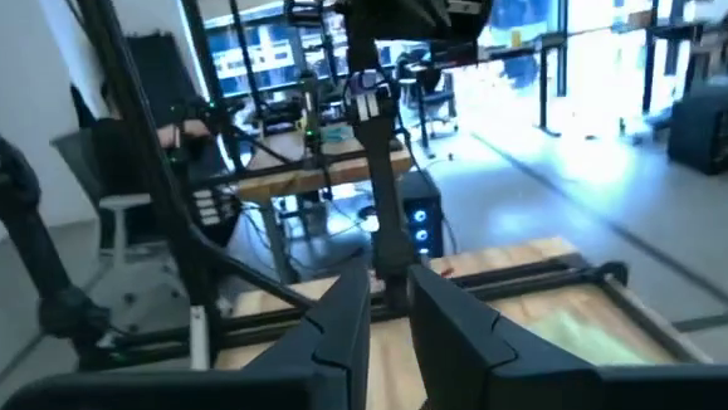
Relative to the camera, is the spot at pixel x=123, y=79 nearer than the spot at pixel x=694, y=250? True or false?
true
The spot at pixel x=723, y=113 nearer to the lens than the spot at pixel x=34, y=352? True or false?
false
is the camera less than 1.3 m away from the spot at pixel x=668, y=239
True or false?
false
